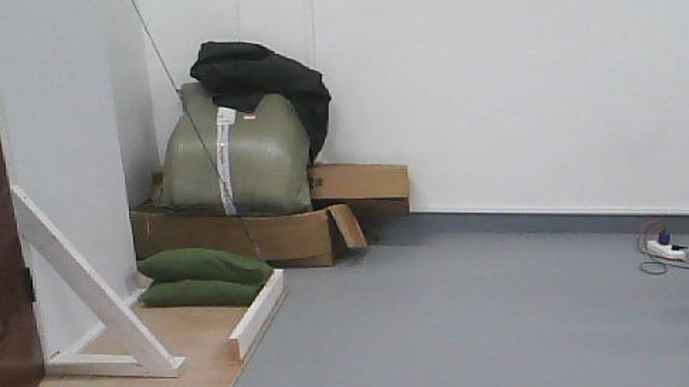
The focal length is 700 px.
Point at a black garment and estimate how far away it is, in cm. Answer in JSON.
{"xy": [237, 71], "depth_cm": 299.3}
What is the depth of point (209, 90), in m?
3.058
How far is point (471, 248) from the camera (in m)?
3.250
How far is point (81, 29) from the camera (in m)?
2.220
